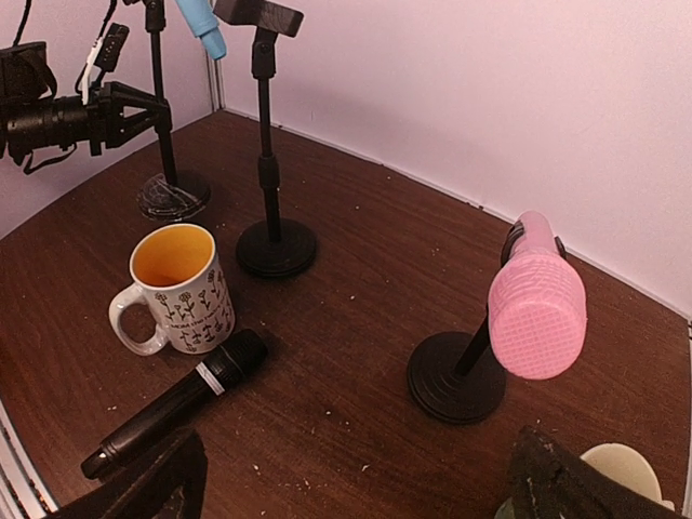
If a text caption were centered exactly between the black microphone at column 236, row 357 and the pink microphone at column 536, row 297, on which side of the caption would the black microphone at column 236, row 357 be: left or right?
1. right
2. left

2

For the pink microphone at column 536, row 297 to have a smaller x coordinate than the mug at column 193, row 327, which way must the x-axis increase across the image: right or left?
1. right
2. left

2

If the mug were removed, would the number of items to the right of the gripper, from the camera's view, go down?
1. yes
2. no

2

